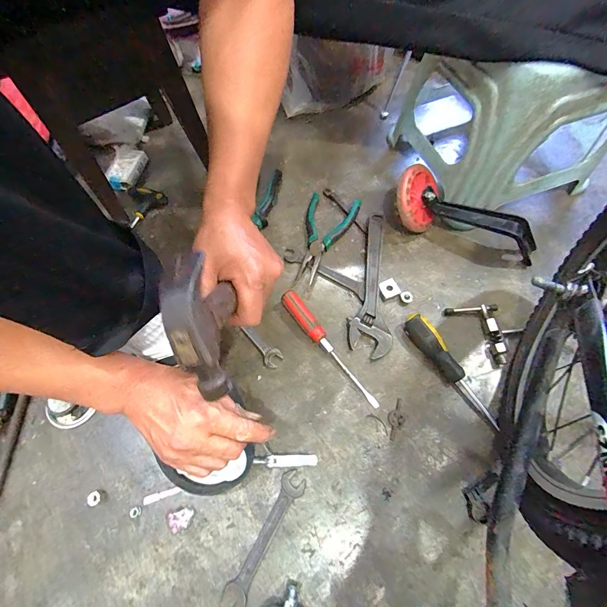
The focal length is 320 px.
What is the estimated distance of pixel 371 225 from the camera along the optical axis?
1.735 ft

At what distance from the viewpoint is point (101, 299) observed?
24.3 cm

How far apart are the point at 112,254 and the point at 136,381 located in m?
0.128

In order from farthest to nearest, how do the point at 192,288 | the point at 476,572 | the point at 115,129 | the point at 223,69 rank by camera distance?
the point at 115,129 > the point at 476,572 > the point at 223,69 > the point at 192,288

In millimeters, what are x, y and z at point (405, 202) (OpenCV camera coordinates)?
(155, -154, 484)

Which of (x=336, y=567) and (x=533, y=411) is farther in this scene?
(x=336, y=567)

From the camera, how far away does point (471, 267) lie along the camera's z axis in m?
0.515

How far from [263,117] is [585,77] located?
1.263 ft

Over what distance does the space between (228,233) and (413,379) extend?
30.9cm

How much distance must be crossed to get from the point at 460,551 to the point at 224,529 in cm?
26.8

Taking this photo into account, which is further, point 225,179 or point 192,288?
point 225,179

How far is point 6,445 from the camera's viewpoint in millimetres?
419

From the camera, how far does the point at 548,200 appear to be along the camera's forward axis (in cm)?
56.3

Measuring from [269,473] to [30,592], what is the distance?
0.286 m

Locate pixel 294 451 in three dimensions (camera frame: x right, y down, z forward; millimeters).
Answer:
(-12, 187, 404)

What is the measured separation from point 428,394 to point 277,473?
0.220 metres

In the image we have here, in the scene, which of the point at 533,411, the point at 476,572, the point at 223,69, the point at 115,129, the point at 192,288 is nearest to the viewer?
the point at 192,288

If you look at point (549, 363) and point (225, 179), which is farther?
point (225, 179)

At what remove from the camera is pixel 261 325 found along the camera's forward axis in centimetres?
47.3

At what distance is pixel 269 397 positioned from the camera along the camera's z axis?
0.434m

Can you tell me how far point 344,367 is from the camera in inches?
17.27

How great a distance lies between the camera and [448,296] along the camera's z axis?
48.8 centimetres

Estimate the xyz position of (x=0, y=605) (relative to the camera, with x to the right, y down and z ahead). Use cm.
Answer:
(-33.3, 33.2, 35.0)
